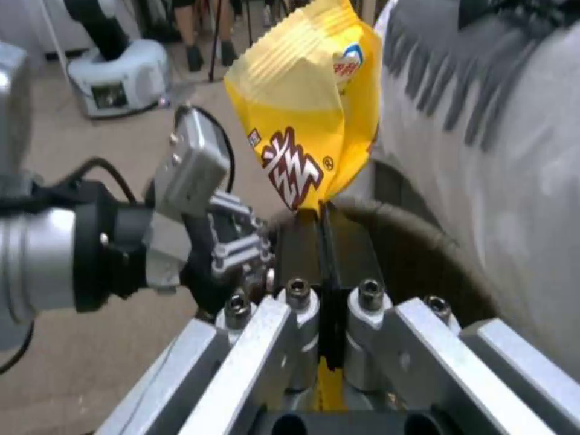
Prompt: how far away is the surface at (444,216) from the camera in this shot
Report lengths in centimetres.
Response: 46.9 centimetres.

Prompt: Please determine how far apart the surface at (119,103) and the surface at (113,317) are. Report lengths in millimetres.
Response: 1212 millimetres.

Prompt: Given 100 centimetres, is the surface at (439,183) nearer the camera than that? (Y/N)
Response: Y.

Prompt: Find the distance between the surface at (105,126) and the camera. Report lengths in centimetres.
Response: 163.4 centimetres.

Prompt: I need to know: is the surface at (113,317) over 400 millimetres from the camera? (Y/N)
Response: Y.

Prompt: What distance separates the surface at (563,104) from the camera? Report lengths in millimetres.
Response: 297 millimetres.

